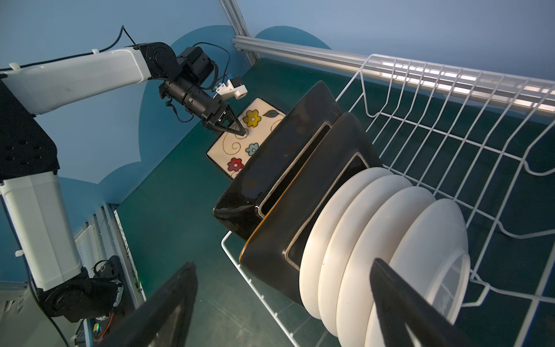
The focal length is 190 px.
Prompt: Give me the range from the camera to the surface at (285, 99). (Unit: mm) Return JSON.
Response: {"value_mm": 597}

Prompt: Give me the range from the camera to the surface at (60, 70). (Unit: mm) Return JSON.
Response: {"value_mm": 300}

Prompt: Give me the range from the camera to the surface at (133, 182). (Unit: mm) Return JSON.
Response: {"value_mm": 687}

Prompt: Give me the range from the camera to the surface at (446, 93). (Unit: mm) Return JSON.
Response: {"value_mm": 354}

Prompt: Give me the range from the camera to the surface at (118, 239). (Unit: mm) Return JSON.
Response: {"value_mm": 550}

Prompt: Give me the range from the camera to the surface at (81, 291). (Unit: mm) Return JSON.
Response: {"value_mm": 382}

